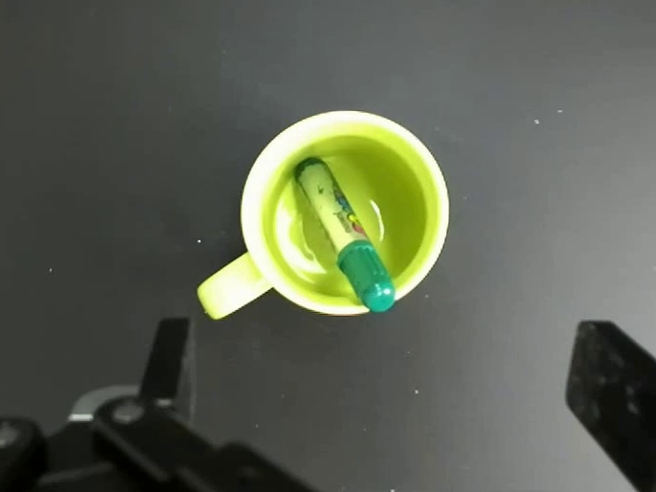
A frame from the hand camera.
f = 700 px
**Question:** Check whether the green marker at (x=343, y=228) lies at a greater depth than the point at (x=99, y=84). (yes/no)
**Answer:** no

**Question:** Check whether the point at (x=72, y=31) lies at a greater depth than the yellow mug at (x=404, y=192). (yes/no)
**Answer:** yes

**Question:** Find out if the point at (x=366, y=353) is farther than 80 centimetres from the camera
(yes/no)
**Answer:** no

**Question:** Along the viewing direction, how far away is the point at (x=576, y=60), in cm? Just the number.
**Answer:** 39

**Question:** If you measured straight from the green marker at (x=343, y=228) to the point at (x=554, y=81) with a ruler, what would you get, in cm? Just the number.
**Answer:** 16

